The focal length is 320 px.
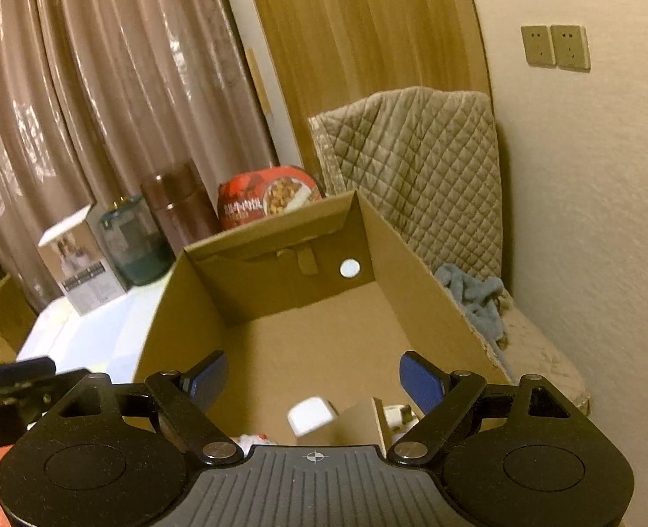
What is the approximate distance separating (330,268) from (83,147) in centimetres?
137.1

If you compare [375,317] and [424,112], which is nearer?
[375,317]

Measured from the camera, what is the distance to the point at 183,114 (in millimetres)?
1214

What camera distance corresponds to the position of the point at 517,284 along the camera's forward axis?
83.2 cm

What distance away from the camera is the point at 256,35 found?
605mm

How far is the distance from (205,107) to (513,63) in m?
1.172

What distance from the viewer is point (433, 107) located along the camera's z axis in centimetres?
59.1

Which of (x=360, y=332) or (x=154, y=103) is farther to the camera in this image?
(x=154, y=103)

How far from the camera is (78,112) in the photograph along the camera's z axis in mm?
1024

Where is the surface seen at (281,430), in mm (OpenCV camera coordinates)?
(-39, 158, 279)

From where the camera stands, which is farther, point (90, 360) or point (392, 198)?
point (392, 198)

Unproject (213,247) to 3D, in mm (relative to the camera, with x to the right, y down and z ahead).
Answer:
(-124, -19, 353)

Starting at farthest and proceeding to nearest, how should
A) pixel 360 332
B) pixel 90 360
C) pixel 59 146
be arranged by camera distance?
pixel 59 146, pixel 90 360, pixel 360 332

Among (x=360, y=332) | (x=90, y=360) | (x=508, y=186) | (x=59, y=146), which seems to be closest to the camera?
(x=360, y=332)

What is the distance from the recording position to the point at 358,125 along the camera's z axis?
0.583 metres

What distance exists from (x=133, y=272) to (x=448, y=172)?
682 mm

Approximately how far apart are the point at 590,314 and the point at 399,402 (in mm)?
613

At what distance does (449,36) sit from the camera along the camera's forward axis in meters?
0.565

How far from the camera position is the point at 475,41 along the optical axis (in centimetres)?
57.8

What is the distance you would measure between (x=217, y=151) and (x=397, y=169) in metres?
0.975

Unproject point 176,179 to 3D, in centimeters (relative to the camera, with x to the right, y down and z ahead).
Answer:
(-24.6, -14.3, 49.6)

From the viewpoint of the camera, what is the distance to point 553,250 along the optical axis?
647 mm

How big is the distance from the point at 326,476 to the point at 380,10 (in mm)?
738
